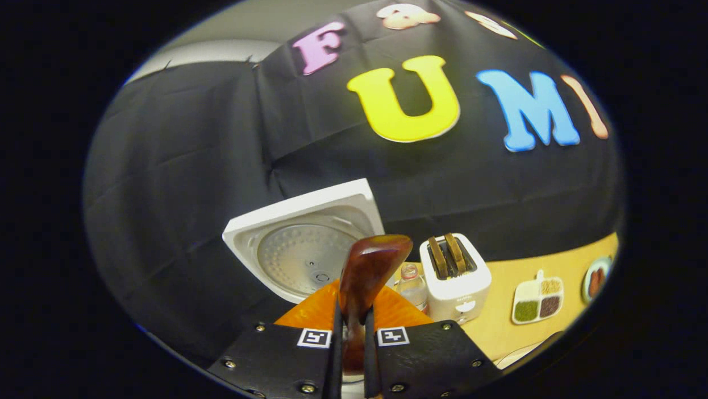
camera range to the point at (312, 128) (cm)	66.1
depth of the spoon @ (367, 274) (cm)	7.8
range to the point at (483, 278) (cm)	23.3
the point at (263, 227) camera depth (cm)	22.0
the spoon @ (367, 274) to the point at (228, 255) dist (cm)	101.1
